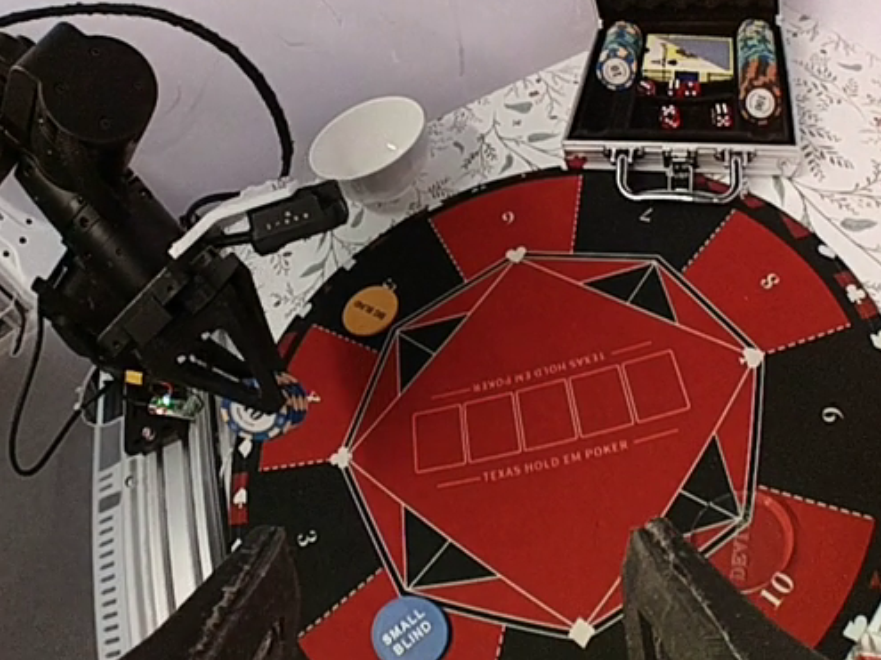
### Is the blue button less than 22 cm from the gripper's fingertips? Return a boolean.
false

